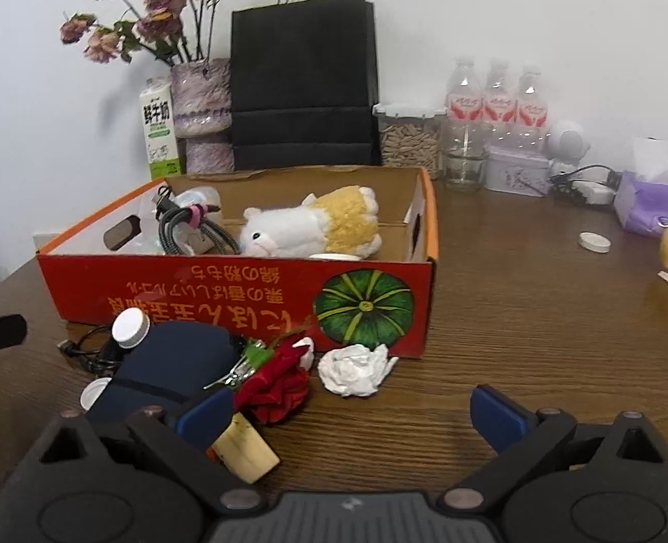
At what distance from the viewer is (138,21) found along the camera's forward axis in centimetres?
56.8

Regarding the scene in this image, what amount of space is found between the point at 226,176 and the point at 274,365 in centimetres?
32.3

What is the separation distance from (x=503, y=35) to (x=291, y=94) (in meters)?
0.406

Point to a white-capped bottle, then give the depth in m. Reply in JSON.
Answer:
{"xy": [131, 327], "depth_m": 0.241}

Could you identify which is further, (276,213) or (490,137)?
(490,137)

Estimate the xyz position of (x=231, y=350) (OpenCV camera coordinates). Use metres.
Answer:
(-0.063, 0.047, 0.224)

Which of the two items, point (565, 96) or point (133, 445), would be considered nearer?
point (133, 445)

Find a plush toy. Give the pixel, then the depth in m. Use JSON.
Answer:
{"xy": [318, 228], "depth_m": 0.301}

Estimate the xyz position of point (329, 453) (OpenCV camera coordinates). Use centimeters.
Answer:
(-0.3, 9.3, 17.9)

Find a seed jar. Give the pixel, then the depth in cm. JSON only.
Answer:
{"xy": [410, 139], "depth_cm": 59.1}

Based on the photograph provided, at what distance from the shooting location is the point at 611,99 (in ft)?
1.765

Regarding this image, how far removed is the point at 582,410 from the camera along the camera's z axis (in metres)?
0.183

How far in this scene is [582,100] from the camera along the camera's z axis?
1.840ft

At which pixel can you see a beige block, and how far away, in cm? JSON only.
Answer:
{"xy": [246, 455], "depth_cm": 15.7}

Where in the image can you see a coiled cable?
[185,225]

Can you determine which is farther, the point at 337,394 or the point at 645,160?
the point at 645,160

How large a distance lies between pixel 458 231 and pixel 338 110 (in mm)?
309

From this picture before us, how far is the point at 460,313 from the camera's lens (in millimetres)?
281

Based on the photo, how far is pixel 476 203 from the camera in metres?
0.514

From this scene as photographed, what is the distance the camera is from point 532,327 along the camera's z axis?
259 mm

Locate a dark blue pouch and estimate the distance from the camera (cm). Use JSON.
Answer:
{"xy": [175, 363], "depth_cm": 20.1}

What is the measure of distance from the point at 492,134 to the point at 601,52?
31.5cm

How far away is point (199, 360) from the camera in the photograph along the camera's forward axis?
0.205 m
